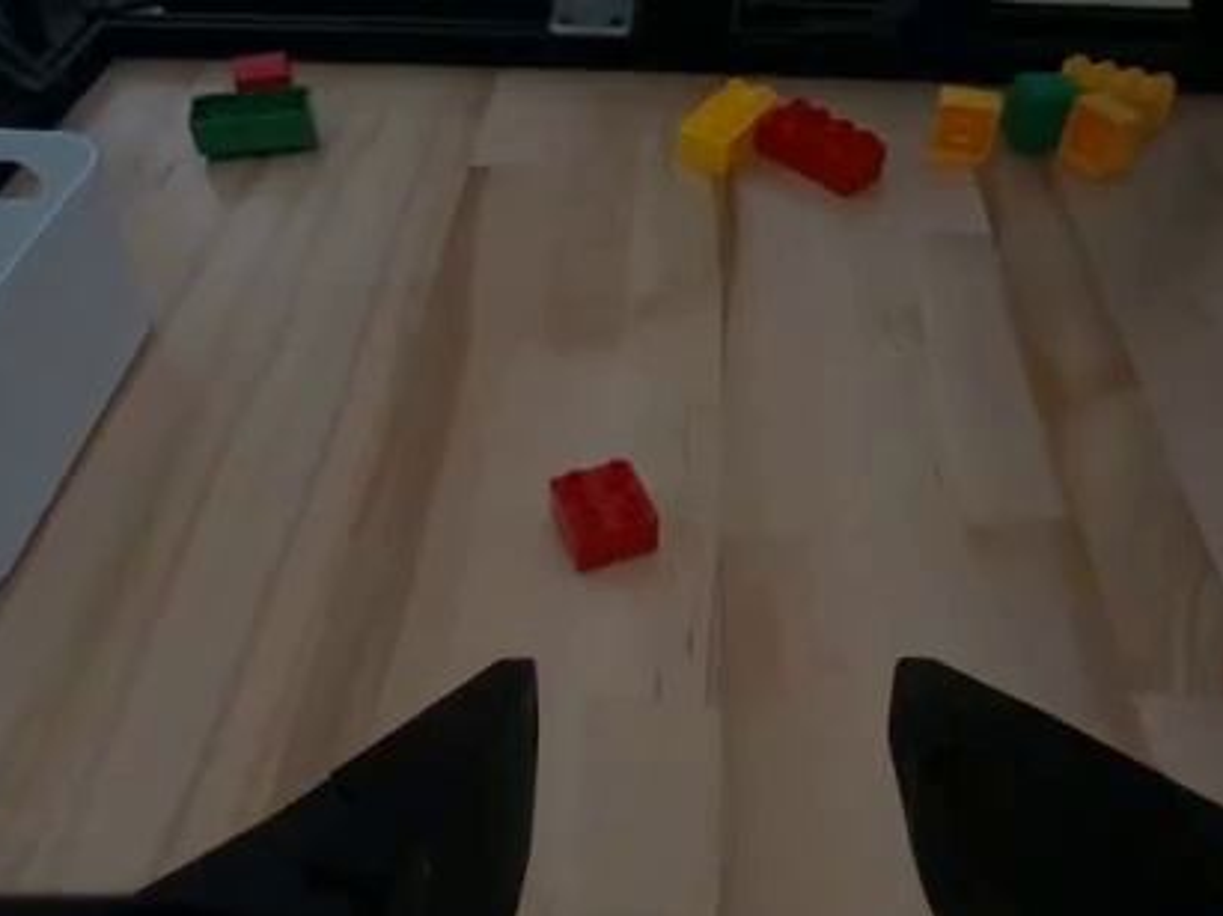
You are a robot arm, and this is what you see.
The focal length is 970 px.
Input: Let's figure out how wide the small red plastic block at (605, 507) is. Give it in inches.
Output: 1.4 in
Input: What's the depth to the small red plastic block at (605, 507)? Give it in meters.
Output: 0.349 m
